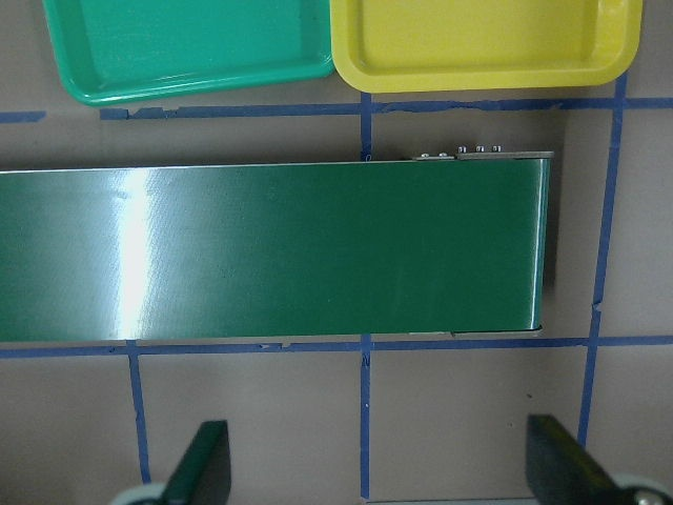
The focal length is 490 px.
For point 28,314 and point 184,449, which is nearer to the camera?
point 28,314

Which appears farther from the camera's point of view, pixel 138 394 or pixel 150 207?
pixel 138 394

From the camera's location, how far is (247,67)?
44.0cm

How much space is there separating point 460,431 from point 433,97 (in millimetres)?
356

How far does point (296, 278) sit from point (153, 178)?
0.475 feet

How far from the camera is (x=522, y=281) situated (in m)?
0.424

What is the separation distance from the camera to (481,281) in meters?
0.424

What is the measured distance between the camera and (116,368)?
52.1cm

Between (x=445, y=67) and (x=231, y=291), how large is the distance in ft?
0.910

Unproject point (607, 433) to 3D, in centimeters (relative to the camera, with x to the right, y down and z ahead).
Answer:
(29.9, 20.2, 54.3)

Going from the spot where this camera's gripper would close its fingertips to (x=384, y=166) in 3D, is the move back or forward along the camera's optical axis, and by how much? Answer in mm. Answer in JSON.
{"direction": "forward", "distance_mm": 240}

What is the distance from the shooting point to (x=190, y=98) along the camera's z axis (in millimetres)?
454

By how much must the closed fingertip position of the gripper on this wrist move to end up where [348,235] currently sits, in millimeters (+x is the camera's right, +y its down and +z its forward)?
(-3, -72, 255)

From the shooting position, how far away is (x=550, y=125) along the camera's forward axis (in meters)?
0.460

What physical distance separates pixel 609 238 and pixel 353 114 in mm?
282

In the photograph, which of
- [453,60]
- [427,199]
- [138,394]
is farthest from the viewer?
[138,394]

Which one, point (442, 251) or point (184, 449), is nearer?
point (442, 251)

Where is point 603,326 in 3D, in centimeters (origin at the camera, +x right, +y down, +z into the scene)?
(27.6, 7.7, 51.1)

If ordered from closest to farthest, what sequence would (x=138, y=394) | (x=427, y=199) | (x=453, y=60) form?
(x=427, y=199), (x=453, y=60), (x=138, y=394)

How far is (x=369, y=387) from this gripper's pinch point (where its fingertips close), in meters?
0.378

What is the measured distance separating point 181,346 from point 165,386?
0.169 feet

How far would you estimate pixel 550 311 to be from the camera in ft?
1.660

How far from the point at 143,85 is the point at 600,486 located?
448mm

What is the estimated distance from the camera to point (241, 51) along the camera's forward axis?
1.450 feet

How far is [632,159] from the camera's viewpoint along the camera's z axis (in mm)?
467

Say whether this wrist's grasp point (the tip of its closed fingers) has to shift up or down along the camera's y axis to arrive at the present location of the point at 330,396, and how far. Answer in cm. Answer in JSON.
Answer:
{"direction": "down", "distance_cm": 9.8}

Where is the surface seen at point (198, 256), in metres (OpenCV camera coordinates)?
(-0.121, 0.003, 0.420)
